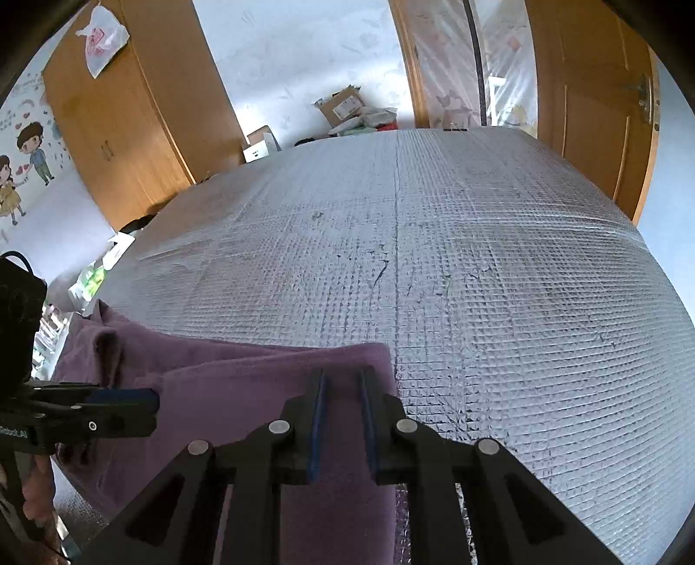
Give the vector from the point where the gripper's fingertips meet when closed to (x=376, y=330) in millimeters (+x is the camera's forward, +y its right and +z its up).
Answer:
(27, 18, 21)

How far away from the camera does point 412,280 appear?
174 mm

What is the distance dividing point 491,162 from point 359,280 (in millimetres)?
262

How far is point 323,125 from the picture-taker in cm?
116.9

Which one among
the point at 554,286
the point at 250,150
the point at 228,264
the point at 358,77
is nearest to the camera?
the point at 554,286

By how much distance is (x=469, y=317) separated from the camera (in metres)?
0.14

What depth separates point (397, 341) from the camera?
0.484 ft

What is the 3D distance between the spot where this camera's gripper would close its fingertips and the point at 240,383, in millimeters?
57

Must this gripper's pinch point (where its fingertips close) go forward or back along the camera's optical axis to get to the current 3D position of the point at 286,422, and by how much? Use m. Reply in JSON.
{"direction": "back", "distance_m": 0.053}

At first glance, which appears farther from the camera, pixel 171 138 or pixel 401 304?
pixel 171 138

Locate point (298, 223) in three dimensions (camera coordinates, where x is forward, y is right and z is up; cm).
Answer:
(26.0, -4.7, 8.3)

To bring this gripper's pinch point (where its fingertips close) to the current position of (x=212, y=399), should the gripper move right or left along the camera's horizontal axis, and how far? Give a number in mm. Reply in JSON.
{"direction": "left", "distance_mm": 75}

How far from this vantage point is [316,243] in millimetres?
229

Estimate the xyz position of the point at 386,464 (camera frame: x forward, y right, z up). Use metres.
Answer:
(0.065, 0.012, -0.045)

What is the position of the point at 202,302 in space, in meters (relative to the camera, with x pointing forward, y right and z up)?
(0.218, -0.129, 0.002)

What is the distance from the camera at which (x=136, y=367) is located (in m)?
0.16

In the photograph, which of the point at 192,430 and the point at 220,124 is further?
the point at 220,124

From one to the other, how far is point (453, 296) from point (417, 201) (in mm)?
123

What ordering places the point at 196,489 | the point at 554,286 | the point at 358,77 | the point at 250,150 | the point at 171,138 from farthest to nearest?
1. the point at 250,150
2. the point at 358,77
3. the point at 171,138
4. the point at 554,286
5. the point at 196,489

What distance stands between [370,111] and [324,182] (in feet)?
3.11

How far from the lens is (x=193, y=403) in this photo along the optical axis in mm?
130

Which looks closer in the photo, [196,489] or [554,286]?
[196,489]

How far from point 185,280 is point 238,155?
1298mm

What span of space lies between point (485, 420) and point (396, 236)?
15.4 cm

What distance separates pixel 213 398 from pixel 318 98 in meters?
1.44

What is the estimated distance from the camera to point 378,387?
9.6cm

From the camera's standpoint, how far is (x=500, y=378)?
11.7 cm
